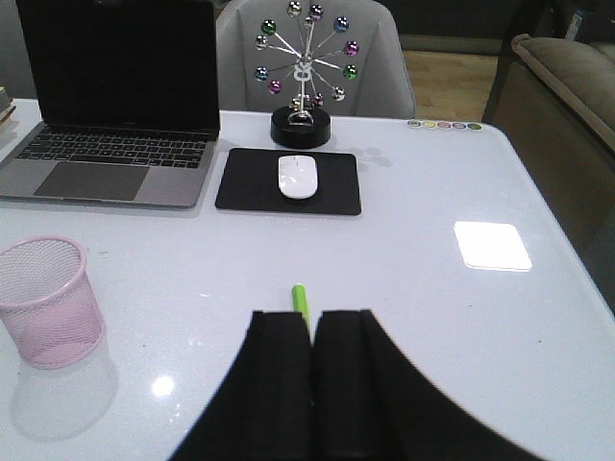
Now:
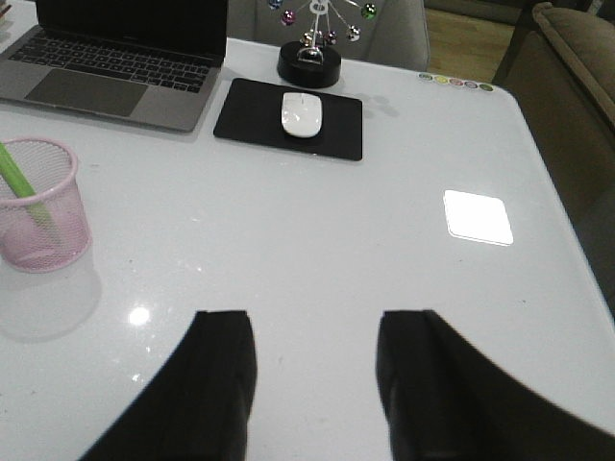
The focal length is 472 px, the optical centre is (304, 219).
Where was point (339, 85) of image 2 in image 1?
[331, 143]
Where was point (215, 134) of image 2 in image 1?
[217, 207]
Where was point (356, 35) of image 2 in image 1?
[341, 94]
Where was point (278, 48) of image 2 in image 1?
[269, 115]
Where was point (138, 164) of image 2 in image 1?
[146, 245]
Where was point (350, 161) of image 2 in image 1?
[349, 216]
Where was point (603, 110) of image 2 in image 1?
[595, 131]
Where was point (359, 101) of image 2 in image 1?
[352, 155]
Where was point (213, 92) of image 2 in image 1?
[212, 165]
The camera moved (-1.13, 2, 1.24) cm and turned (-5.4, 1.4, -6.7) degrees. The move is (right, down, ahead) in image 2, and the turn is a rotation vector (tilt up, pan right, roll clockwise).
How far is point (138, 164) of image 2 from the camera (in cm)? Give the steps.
In image 1: (146, 245)
Lens distortion: small
With the camera's turn undone = (146, 245) rotated by (5.4, -1.4, 6.7) degrees = (134, 181)
Disparity in y = 181 − 164 = 17 px
Pixels from centre = 181 − 219 = -38 px
Depth = (focal length × move down − pixels from centre × move ahead) ÷ disparity = (472 × 2 − (-38) × 1.24) ÷ 17 = (944 − (-47.12)) ÷ 17 = 991.12 ÷ 17 = 58.3 cm
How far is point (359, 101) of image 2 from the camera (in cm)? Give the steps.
In image 1: (352, 155)
Lens distortion: small
With the camera's turn undone = (352, 155) rotated by (5.4, -1.4, 6.7) degrees = (351, 115)
Disparity in y = 115 − 101 = 14 px
Pixels from centre = 115 − 219 = -104 px
Depth = (focal length × move down − pixels from centre × move ahead) ÷ disparity = (472 × 2 − (-104) × 1.24) ÷ 14 = (944 − (-128.96)) ÷ 14 = 1072.96 ÷ 14 = 76.6 cm
